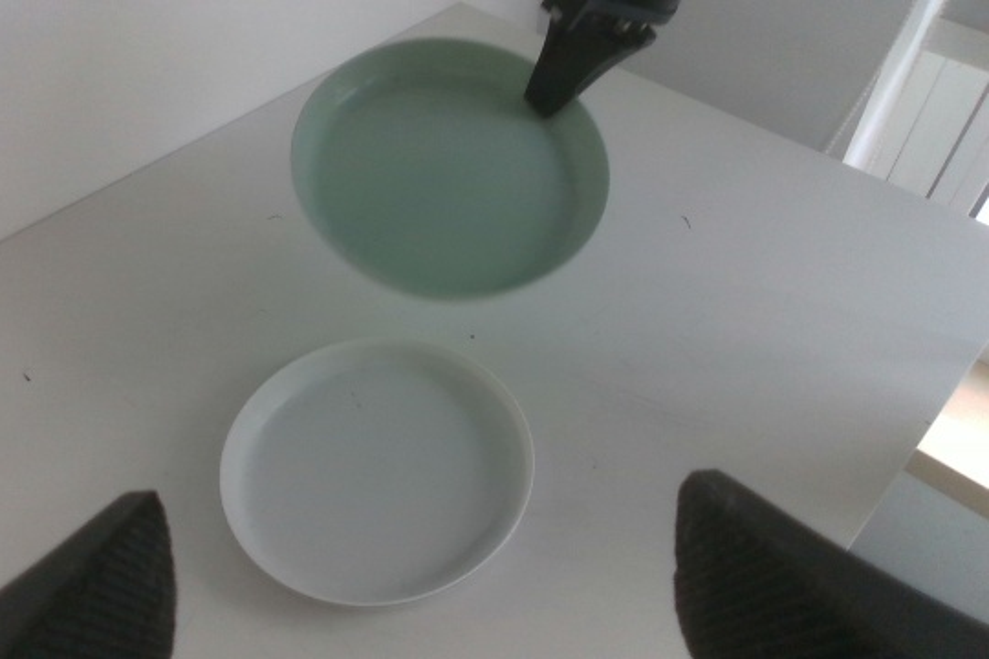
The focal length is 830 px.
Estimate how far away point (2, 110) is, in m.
0.595
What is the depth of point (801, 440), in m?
0.533
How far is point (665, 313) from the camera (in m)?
0.616
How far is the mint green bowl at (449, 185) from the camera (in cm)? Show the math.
Actual span ≈ 17.6 cm
Opposite edges: (293, 169), (607, 169)
Span in the image = 607 − 293 = 314 px
Distance from the camera = focal length × actual span ÷ span in the image = 830 × 17.6 ÷ 314 = 46.5 cm
